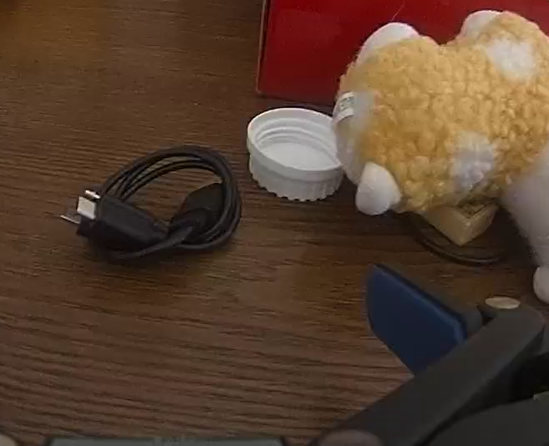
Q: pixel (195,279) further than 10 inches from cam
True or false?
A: False
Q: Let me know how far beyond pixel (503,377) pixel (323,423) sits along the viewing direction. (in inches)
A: Approximately 3.1 inches
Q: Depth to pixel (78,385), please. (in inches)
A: Approximately 6.2 inches
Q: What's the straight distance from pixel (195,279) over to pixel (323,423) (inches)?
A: Approximately 2.5 inches
